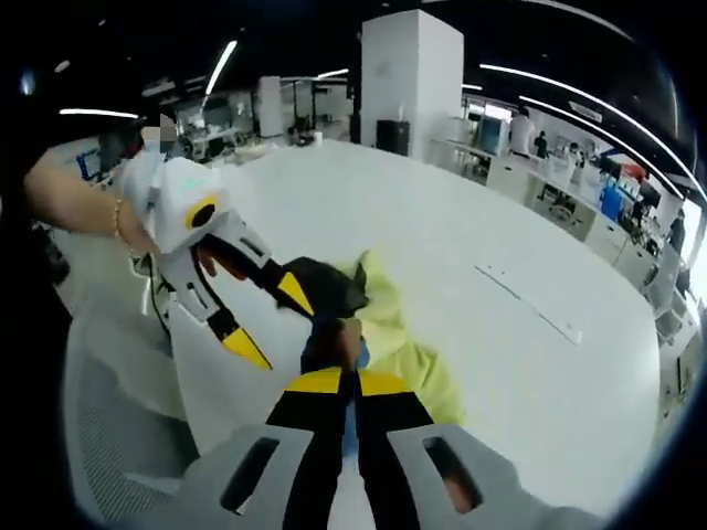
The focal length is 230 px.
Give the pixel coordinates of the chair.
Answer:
[111, 409]

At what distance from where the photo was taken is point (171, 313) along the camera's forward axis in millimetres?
333

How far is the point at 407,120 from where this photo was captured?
2.363 meters

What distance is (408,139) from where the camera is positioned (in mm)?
2455

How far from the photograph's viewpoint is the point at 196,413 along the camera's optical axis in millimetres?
208

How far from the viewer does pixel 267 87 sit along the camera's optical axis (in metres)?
4.537

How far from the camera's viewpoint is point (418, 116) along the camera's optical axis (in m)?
2.246

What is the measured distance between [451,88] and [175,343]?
350.9 cm

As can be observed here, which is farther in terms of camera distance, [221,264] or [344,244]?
[344,244]

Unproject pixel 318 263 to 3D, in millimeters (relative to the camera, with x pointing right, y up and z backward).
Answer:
(-49, 5, -379)

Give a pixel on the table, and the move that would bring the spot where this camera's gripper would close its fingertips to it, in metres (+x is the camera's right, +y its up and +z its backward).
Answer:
(497,221), offset (0.455, 0.197, -0.494)

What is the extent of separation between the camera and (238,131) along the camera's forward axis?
180.19 inches

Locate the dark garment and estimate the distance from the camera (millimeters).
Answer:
(326, 282), 341 millimeters

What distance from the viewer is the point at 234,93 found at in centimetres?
430.0

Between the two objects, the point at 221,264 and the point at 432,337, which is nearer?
the point at 221,264

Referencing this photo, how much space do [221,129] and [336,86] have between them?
3212mm

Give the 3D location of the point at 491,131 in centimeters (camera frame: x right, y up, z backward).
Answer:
(135.7, 128.8, -166.9)

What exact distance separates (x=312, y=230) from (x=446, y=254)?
0.313 m

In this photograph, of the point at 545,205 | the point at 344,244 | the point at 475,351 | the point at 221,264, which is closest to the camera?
the point at 221,264

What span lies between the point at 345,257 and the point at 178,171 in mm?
363
